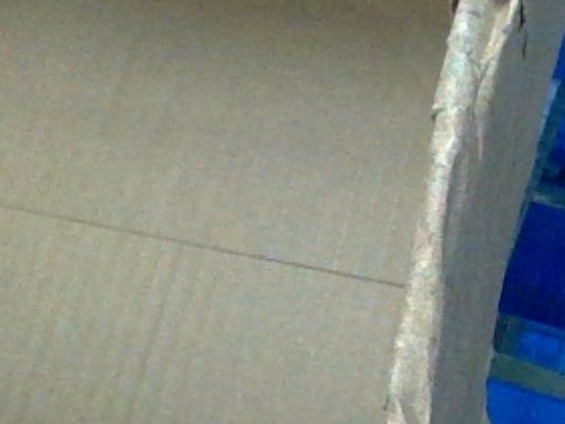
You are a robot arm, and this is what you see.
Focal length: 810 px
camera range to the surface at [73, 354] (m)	0.289
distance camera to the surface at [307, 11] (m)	0.341
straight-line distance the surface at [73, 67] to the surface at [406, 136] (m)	0.145
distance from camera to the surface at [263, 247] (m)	0.296
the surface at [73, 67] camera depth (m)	0.352
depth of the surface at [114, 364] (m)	0.284
